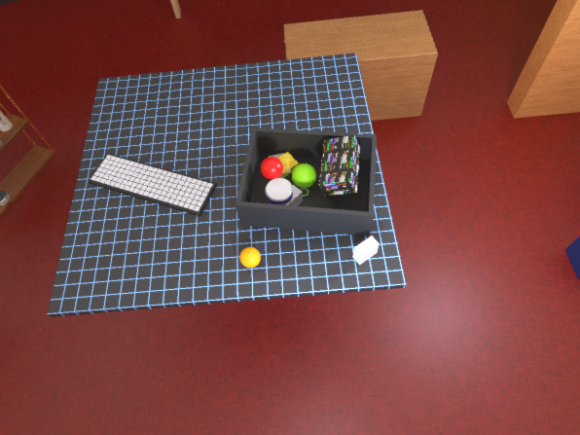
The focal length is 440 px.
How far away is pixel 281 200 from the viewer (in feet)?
4.36

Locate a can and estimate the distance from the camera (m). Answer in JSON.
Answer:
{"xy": [278, 191], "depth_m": 1.341}

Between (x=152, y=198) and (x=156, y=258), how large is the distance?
218 millimetres

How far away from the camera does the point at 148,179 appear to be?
149.1 cm

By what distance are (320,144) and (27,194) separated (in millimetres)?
1906

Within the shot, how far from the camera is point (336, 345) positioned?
6.450ft

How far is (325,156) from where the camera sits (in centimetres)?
135.2

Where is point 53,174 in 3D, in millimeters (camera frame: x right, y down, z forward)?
(-1380, -250, 2551)

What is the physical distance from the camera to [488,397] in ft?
5.99

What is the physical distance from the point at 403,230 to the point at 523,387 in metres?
0.84

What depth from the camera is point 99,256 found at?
1.37 metres

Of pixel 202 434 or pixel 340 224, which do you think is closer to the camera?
pixel 340 224

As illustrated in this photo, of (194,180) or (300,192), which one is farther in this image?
(194,180)

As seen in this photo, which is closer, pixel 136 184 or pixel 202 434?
pixel 136 184

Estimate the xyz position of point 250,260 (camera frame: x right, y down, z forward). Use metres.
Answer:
(-0.114, 0.124, 1.280)

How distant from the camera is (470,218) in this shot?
7.361ft

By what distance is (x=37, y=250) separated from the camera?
2.30 m

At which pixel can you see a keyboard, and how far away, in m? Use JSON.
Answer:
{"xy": [154, 184], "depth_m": 1.479}

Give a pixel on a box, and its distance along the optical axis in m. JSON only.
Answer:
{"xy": [365, 250], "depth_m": 1.260}

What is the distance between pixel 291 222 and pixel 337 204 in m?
0.17
